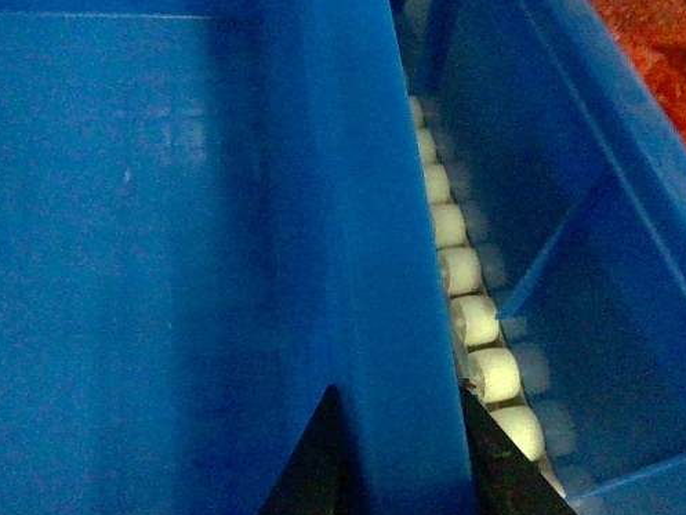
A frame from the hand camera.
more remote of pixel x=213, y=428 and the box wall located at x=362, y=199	Pixel x=213, y=428.
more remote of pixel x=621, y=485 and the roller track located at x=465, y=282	The roller track located at x=465, y=282.
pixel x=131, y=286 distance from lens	23.6 cm.
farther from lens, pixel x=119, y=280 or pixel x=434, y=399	Pixel x=119, y=280.
